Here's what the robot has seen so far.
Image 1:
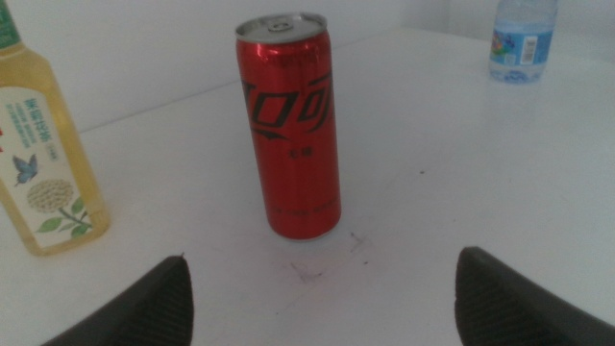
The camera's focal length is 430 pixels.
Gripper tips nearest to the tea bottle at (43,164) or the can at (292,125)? The can
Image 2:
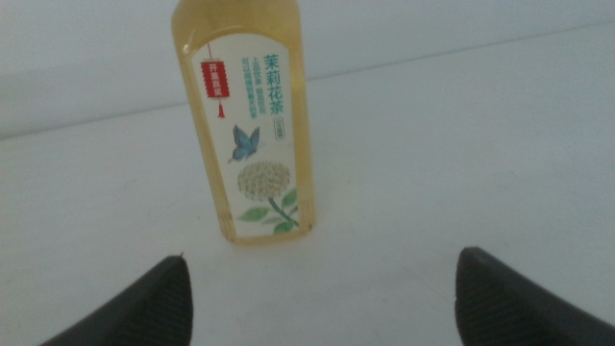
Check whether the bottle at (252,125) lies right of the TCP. No
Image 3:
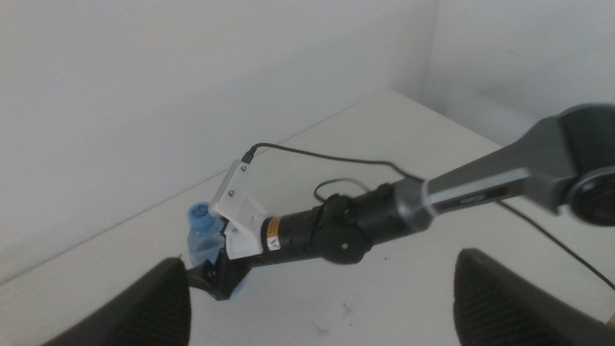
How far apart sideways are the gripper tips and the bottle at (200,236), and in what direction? Left by 0.130 meters
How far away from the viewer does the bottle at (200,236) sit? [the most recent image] 0.511 meters
